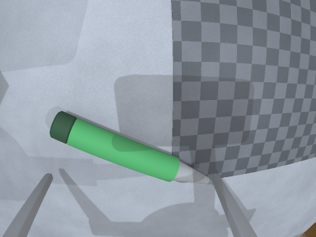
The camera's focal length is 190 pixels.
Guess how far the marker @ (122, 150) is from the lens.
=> Roughly 3.5 inches
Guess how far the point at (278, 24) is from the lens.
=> Roughly 3.4 inches
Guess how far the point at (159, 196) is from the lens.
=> Roughly 4.8 inches
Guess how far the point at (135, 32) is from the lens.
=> Roughly 3.3 inches
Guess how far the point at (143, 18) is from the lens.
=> Roughly 3.2 inches
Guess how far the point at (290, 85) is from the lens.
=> Roughly 4.0 inches
